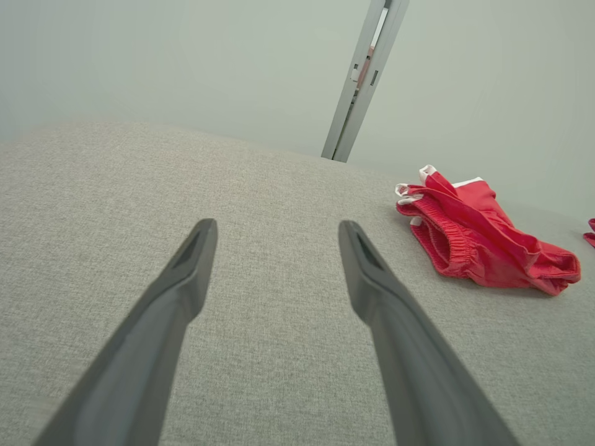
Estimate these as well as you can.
> which one closer to camera, the spot at pixel (247,415) or the spot at pixel (103,22)?
spot at pixel (247,415)
> The spot at pixel (587,259) and the spot at pixel (81,287): which one is nearer to the camera?
spot at pixel (81,287)
> Can you tell how far the spot at pixel (510,249) is from the camera in inches? Digits only.
11.4
> I'm trying to figure out if the spot at pixel (413,58) or the spot at pixel (253,172) is closer to the camera. Which?
spot at pixel (253,172)
> how far between the spot at pixel (253,172) and the spot at pixel (81,287)
[inches] Digits only.
9.6
